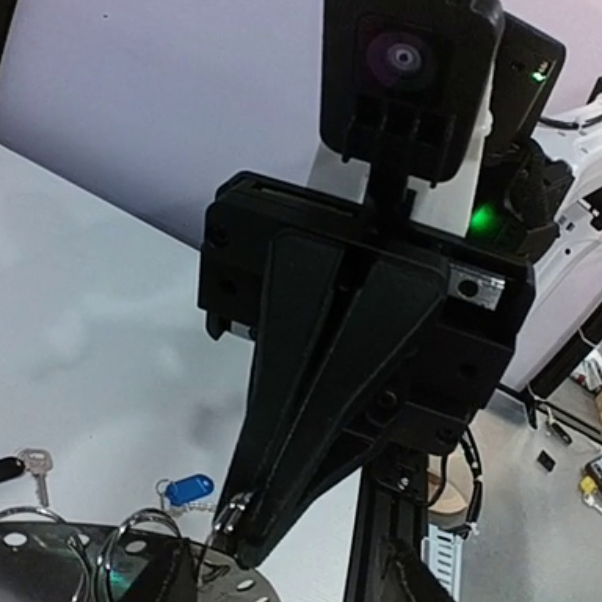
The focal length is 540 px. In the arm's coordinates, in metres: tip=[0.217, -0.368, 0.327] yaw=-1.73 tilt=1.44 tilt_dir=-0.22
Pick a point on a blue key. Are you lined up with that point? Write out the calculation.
Blue key: at (192, 488)
Going straight down, the gripper lands: below the picture
Offset right in the picture ≈ 0.051 m
Offset up in the picture ≈ 0.225 m
Picture right, in the arm's axes = (cos(yaw), sin(yaw)) = (cos(-1.73), sin(-1.73)) = (-0.159, -0.987)
Picture up, in the arm's axes = (-sin(yaw), cos(yaw)) = (0.987, -0.159)
Move = offset right × picture right + offset up × picture up = 0.051 × (-0.159, -0.987) + 0.225 × (0.987, -0.159) = (0.214, -0.086) m
Target = tip + move = (0.217, -0.368) + (0.214, -0.086) = (0.431, -0.454) m
Distance to move = √(0.214² + (-0.086)²) = 0.231 m
Lined up (within 0.02 m)? 0.231 ≥ 0.02, so no
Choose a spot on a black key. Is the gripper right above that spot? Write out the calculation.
Black key: at (0, 471)
Going straight down, the gripper lands: below the picture
Offset right in the picture ≈ -0.106 m
Offset up in the picture ≈ 0.180 m
Picture right, in the arm's axes = (cos(yaw), sin(yaw)) = (cos(-1.73), sin(-1.73)) = (-0.159, -0.987)
Picture up, in the arm's axes = (-sin(yaw), cos(yaw)) = (0.987, -0.159)
Move = offset right × picture right + offset up × picture up = -0.106 × (-0.159, -0.987) + 0.180 × (0.987, -0.159) = (0.195, 0.076) m
Target = tip + move = (0.217, -0.368) + (0.195, 0.076) = (0.412, -0.292) m
Distance to move = √(0.195² + 0.076²) = 0.209 m
Lined up (within 0.02 m)? 0.209 ≥ 0.02, so no
